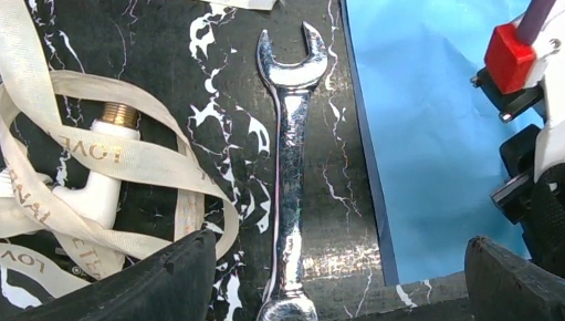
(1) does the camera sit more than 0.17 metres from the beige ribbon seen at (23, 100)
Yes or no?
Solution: yes
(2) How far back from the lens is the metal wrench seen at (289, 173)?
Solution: 32.8 centimetres
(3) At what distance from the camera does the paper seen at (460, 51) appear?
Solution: 32.8 centimetres
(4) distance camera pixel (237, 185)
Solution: 32.9 centimetres
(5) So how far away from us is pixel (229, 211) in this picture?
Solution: 31.7 centimetres
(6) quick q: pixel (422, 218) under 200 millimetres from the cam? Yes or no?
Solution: no
